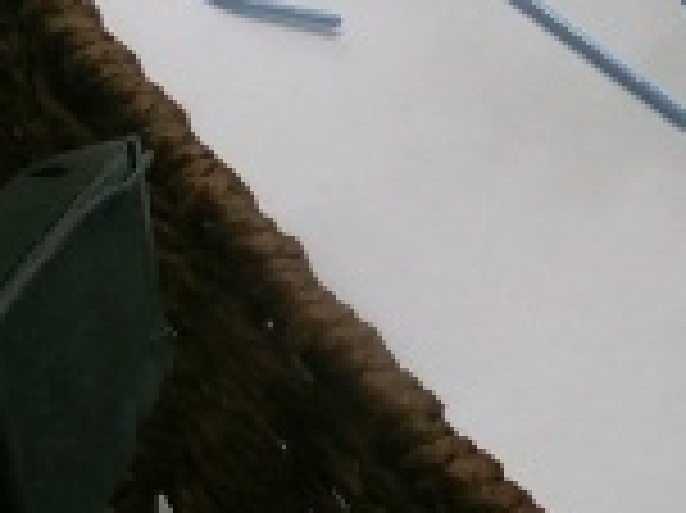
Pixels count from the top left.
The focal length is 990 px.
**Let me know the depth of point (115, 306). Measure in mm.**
~99 mm

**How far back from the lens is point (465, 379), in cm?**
~26.7 cm

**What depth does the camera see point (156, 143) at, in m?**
~0.138 m

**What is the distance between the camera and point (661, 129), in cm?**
~34.7 cm

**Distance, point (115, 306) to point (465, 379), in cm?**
~18.0 cm

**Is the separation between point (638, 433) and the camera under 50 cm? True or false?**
True

